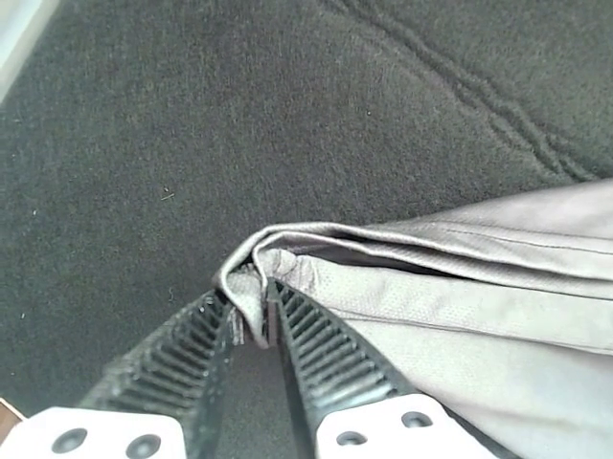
From where the picture was taken, pixel (566, 442) is about 19.1 cm away.
The nearer to the camera, of pixel (60, 276) and the grey shirt at pixel (459, 288), is the grey shirt at pixel (459, 288).
Pixel (143, 188) lies at roughly 24.4 cm from the camera.
In this image, the depth of pixel (154, 290) is roughly 24.2 cm.
The real-world distance between the grey shirt at pixel (459, 288) and pixel (218, 189) is approximately 13.0 cm.
Taking depth into account, pixel (154, 290) and pixel (143, 188) are 5.7 cm apart.
Pixel (522, 87) sits 20.0 cm from the camera.
Pixel (533, 85) sits 19.9 cm from the camera.
